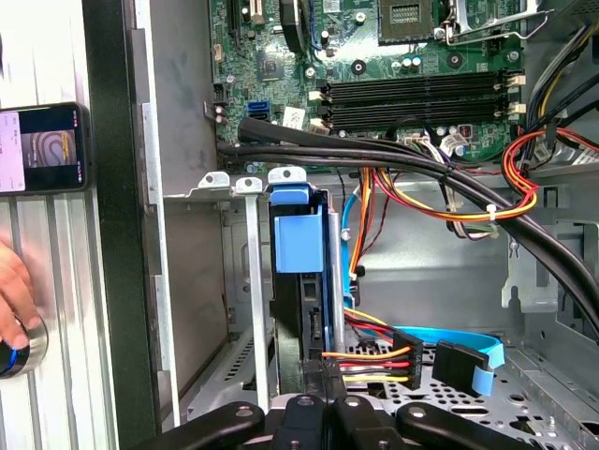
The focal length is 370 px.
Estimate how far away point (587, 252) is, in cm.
28.6
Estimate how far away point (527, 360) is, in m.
0.28
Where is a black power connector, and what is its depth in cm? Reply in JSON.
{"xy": [407, 360], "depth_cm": 17.5}
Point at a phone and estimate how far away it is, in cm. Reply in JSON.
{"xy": [42, 149], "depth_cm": 33.5}
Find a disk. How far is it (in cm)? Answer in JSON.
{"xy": [298, 310], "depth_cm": 17.5}
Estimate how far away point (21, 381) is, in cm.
36.4
